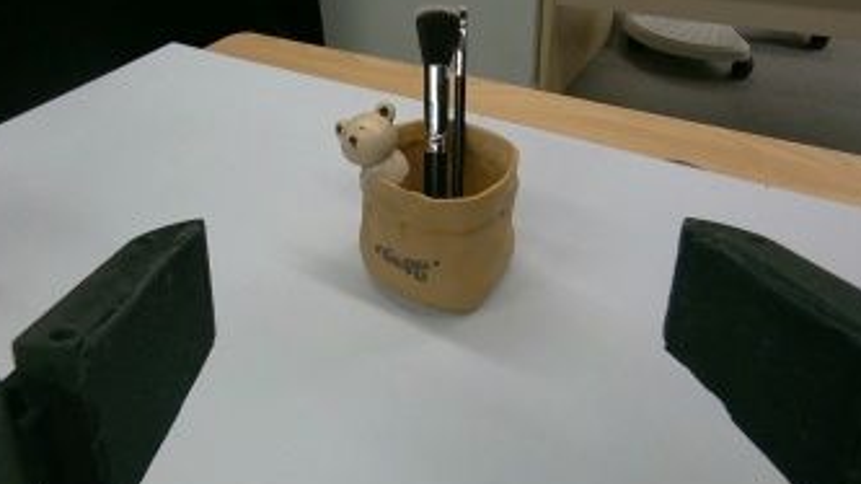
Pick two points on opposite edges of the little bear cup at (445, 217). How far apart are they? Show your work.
Actual size ≈ 7.3 cm
Edge pixels: (364, 213), (511, 221)
Size in the image = sqrt((511 - 364)^2 + (221 - 213)^2) = 147 px
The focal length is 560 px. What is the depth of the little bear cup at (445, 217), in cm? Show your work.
Depth = focal length * actual size / size in the image = 560 * 7.3 / 147 = 27.8 cm
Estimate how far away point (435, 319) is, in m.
0.295
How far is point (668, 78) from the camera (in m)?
1.754
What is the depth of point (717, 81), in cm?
171.4
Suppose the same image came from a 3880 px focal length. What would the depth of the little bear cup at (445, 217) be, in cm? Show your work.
Depth = focal length * actual size / size in the image = 3880 * 7.3 / 147 = 192.7 cm
